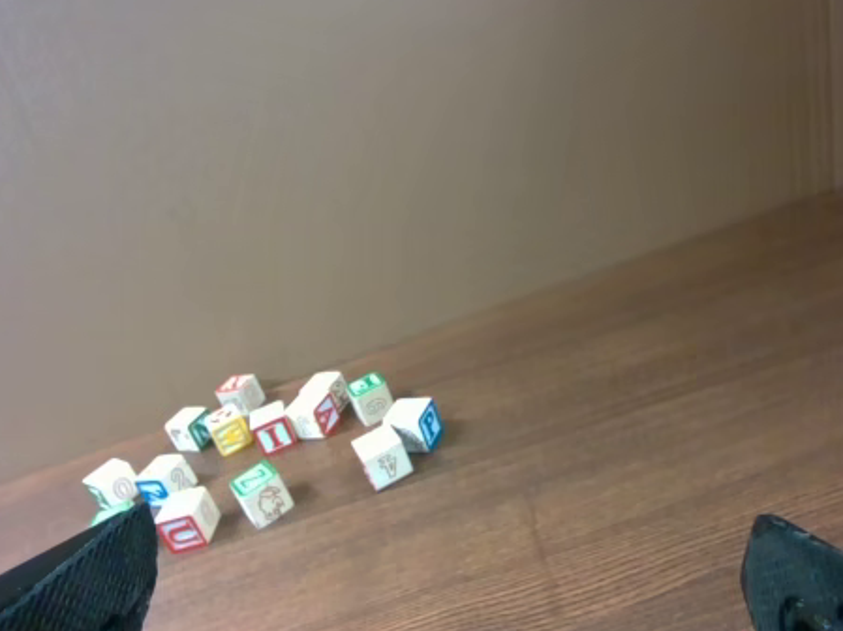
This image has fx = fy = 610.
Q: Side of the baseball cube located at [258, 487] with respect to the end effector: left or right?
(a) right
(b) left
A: b
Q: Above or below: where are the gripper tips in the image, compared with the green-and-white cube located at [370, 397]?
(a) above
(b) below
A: b
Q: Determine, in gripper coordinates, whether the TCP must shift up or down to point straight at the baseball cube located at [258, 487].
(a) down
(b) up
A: a
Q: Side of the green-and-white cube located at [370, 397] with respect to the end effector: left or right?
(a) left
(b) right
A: a
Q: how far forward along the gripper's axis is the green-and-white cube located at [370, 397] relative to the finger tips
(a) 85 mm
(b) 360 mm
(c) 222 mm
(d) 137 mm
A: b
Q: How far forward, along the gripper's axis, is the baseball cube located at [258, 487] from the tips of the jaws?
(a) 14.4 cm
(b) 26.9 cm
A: b
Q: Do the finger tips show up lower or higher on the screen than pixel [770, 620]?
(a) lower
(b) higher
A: b
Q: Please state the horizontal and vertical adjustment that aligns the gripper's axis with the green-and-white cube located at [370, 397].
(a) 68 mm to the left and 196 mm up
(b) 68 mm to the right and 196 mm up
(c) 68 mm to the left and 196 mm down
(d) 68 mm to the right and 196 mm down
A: c
